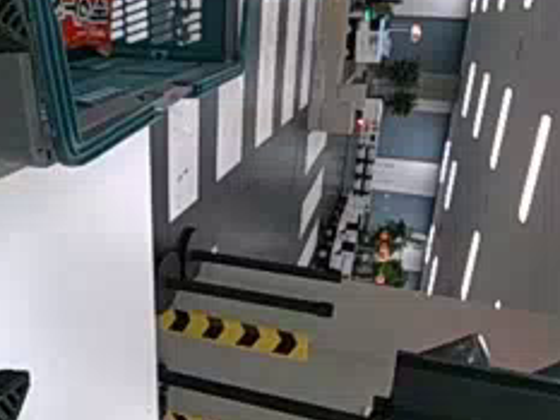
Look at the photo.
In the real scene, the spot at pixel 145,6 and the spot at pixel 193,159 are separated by 2463 millimeters, point to point.
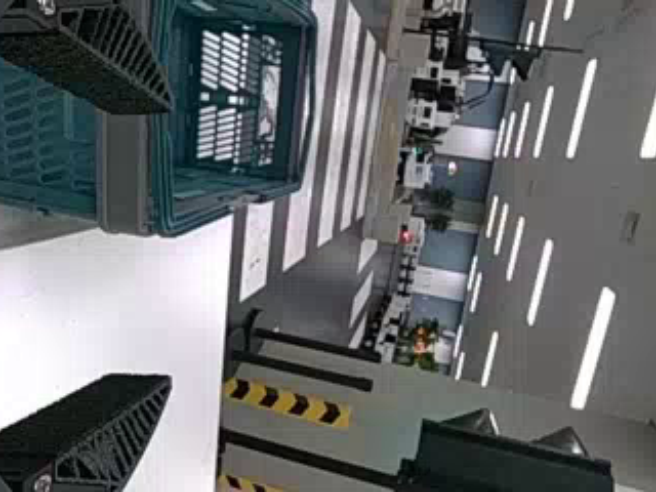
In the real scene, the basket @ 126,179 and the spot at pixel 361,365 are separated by 3212 millimeters, point to point.
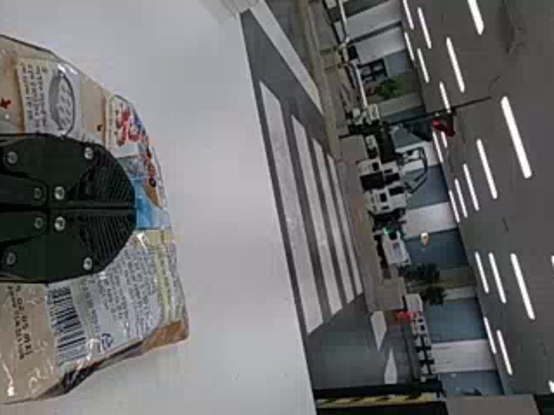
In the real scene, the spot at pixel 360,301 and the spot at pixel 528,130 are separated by 3295 millimeters, point to point.
